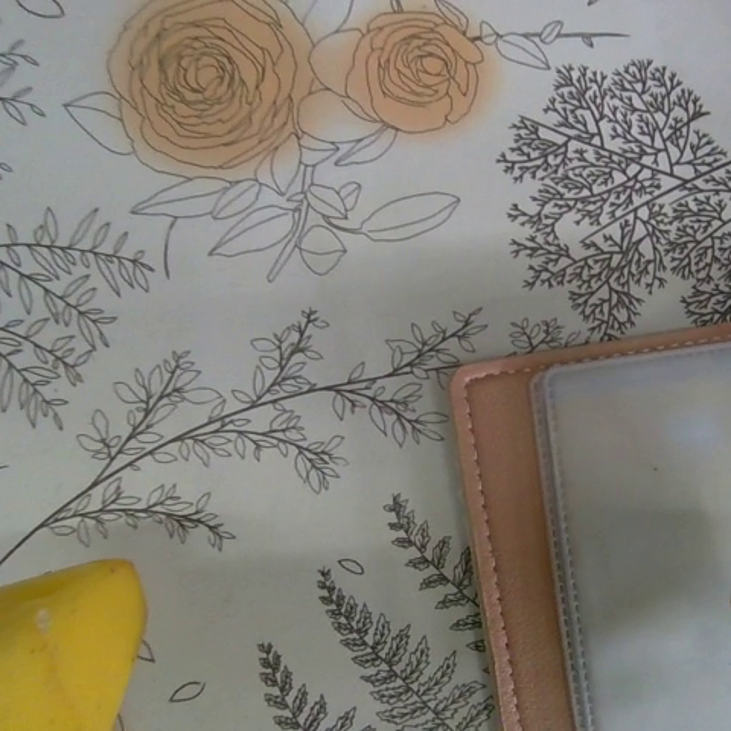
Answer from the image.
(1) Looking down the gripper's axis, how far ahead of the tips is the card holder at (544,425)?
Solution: 3.3 cm from the fingertips.
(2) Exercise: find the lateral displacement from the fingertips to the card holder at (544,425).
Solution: My estimate is 2.2 cm to the right.
